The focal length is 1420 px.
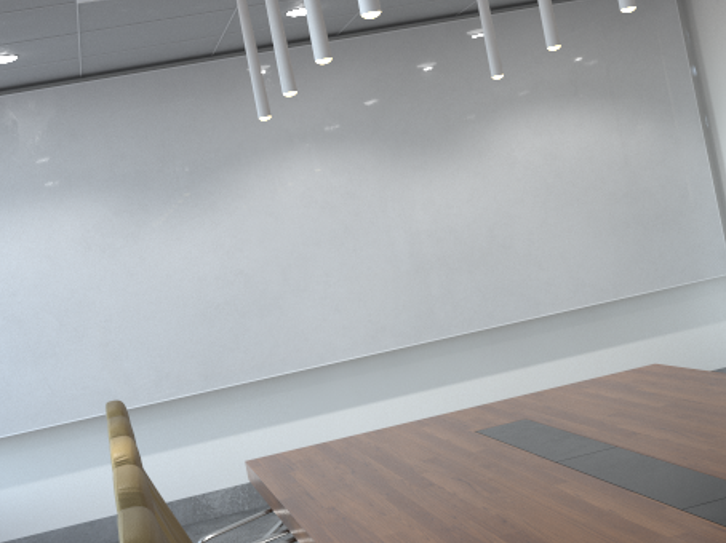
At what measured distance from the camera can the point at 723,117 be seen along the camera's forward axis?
11515mm

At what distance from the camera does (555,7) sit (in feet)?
37.4

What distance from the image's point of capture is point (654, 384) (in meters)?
7.03

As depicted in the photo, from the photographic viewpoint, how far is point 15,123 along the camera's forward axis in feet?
34.8

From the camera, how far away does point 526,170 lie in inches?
446

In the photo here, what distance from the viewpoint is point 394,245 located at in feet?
36.5

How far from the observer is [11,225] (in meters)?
10.6

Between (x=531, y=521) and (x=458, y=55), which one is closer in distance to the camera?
(x=531, y=521)

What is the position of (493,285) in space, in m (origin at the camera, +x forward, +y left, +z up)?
(11.28, -1.04, -0.11)

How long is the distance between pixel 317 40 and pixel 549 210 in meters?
5.99

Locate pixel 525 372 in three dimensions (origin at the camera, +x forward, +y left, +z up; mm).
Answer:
(11536, -1324, -825)

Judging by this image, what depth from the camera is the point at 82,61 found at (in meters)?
10.1

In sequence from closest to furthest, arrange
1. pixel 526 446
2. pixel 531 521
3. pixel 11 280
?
1. pixel 531 521
2. pixel 526 446
3. pixel 11 280

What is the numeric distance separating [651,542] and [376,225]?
283 inches

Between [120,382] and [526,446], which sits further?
[120,382]

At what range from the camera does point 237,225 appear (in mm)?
10906

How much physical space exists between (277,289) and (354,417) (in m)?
1.21

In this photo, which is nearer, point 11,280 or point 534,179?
point 11,280

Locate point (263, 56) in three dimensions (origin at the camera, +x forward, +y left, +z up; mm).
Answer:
(10957, 769, 1663)

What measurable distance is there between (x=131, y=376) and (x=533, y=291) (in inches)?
126

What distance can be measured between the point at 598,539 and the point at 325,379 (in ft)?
23.3

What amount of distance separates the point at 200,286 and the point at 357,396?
5.03 feet

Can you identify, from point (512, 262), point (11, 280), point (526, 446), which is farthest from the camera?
point (512, 262)
